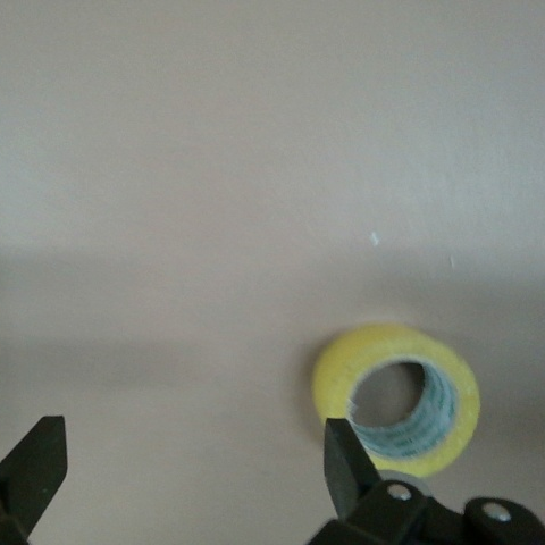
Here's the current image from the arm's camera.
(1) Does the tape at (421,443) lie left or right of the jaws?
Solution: Right
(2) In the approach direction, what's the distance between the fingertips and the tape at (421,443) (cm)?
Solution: 16.0 centimetres
